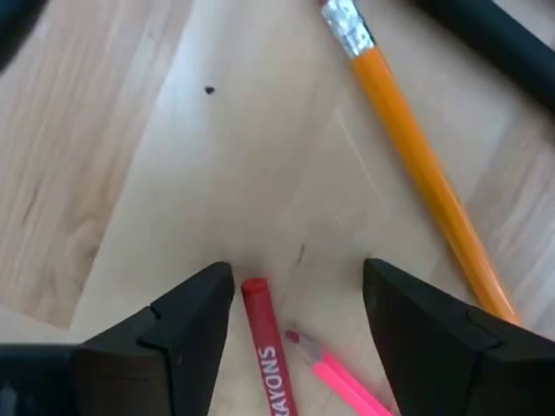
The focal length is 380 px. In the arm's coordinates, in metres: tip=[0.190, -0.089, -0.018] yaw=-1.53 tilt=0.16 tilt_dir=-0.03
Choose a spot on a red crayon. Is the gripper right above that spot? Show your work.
Red crayon: at (266, 354)
Going straight down, the gripper lands at: (298, 277)
Gap right in the image ≈ -0.010 m
Gap up in the image ≈ -0.021 m
Image right, in the arm's axes = (cos(yaw), sin(yaw)) = (cos(-1.53), sin(-1.53)) = (0.041, -0.999)
Image up, in the arm's axes = (-sin(yaw), cos(yaw)) = (0.999, 0.041)
Move = gap right · image right + gap up · image up = -0.010 · (0.041, -0.999) + (-0.021) · (0.999, 0.041) = (-0.021, 0.009) m
New position = tip + move = (0.190, -0.089) + (-0.021, 0.009) = (0.169, -0.080) m
Distance to move = √((-0.021)² + 0.009²) = 0.023 m
Lined up (within 0.02 m)? 0.023 ≥ 0.02, so no
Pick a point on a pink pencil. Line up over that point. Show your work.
Pink pencil: at (340, 379)
Going straight down, the gripper lands at: (298, 277)
Gap right in the image ≈ 0.012 m
Gap up in the image ≈ -0.031 m
Image right, in the arm's axes = (cos(yaw), sin(yaw)) = (cos(-1.53), sin(-1.53)) = (0.041, -0.999)
Image up, in the arm's axes = (-sin(yaw), cos(yaw)) = (0.999, 0.041)
Move = gap right · image right + gap up · image up = 0.012 · (0.041, -0.999) + (-0.031) · (0.999, 0.041) = (-0.030, -0.013) m
New position = tip + move = (0.190, -0.089) + (-0.030, -0.013) = (0.160, -0.102) m
Distance to move = √((-0.030)² + (-0.013)²) = 0.033 m
Lined up before the move (within 0.02 m)? 0.033 ≥ 0.02, so no
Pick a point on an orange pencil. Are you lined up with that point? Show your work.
Orange pencil: at (417, 156)
Going straight down, the gripper lands at: (298, 277)
Gap right in the image ≈ 0.029 m
Gap up in the image ≈ 0.035 m
Image right, in the arm's axes = (cos(yaw), sin(yaw)) = (cos(-1.53), sin(-1.53)) = (0.041, -0.999)
Image up, in the arm's axes = (-sin(yaw), cos(yaw)) = (0.999, 0.041)
Move = gap right · image right + gap up · image up = 0.029 · (0.041, -0.999) + 0.035 · (0.999, 0.041) = (0.036, -0.028) m
New position = tip + move = (0.190, -0.089) + (0.036, -0.028) = (0.226, -0.117) m
Distance to move = √(0.036² + (-0.028)²) = 0.046 m
Lined up (within 0.02 m)? 0.046 ≥ 0.02, so no
